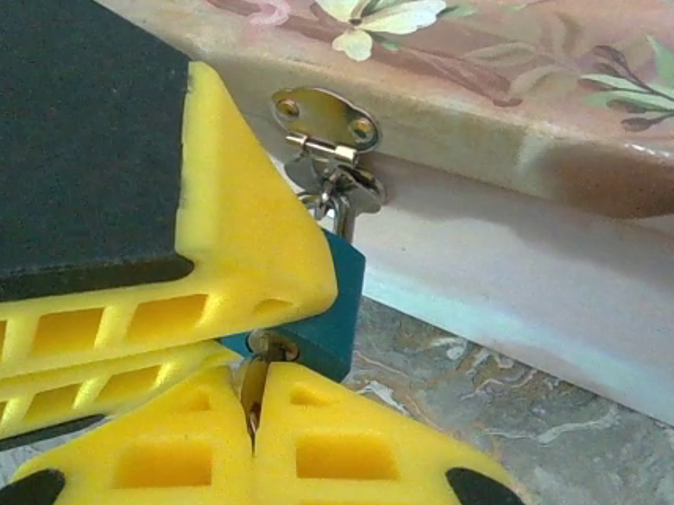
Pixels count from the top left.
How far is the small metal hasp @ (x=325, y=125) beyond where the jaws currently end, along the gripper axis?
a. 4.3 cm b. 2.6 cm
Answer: a. 4.3 cm
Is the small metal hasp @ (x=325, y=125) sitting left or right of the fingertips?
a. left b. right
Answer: b. right
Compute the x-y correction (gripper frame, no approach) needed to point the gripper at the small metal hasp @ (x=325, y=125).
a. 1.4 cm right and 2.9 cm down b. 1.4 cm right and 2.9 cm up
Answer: b. 1.4 cm right and 2.9 cm up
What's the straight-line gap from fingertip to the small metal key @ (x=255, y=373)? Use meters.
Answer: 0.007 m
